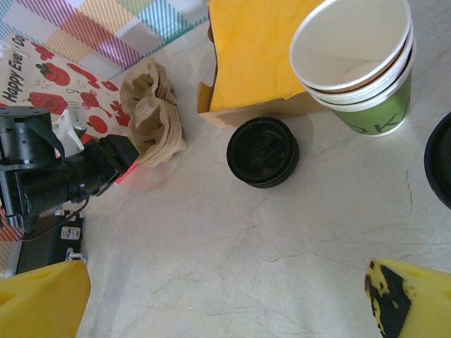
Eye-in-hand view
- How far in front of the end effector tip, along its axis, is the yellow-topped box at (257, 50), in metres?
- 0.378 metres from the fingertips.
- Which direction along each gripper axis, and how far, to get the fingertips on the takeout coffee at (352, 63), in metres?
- Go 0.133 metres right, 0.046 metres up and 0.237 metres forward.
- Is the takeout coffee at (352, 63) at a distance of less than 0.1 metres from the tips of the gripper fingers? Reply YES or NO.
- NO
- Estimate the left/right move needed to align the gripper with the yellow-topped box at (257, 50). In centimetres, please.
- Around 4.9 centimetres right.
